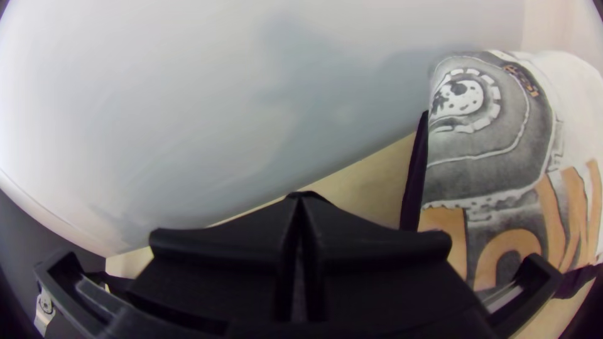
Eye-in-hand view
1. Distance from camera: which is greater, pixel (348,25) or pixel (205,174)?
pixel (205,174)
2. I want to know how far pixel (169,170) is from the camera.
39.0 cm
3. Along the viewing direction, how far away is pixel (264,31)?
25.0 cm
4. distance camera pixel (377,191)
24.8 cm
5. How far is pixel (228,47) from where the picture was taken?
25.3 cm
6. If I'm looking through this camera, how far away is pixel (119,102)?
25.2 cm
